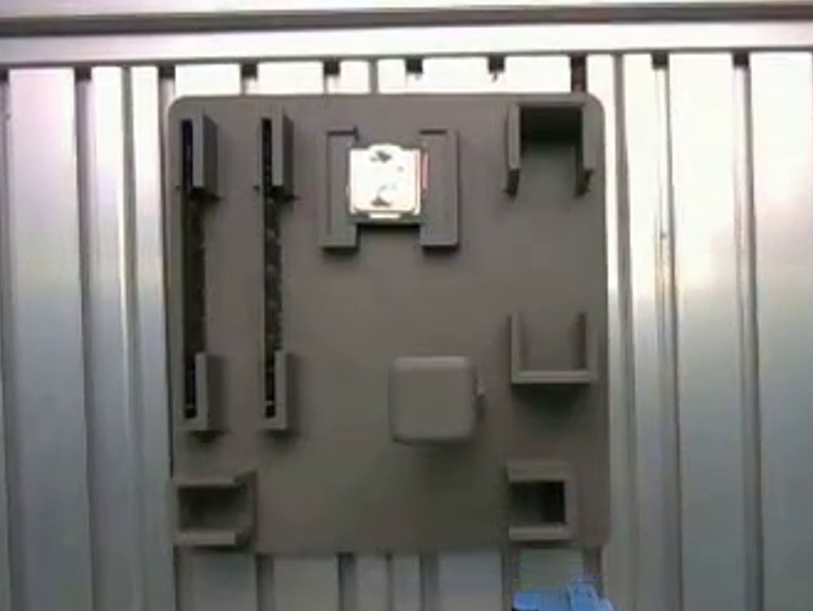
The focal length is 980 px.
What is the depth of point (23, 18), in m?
0.47
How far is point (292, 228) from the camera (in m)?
0.46
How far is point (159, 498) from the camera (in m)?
0.47
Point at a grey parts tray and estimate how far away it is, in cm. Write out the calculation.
Position in the image: (391, 280)
Endpoints: (385, 97), (391, 550)
Span in pixels = √((391 − 385)² + (550 − 97)²) = 453 px
Physical span ≈ 21.6 cm
Depth = focal length × physical span / span in pixels = 980 × 21.6 / 453 = 46.7 cm
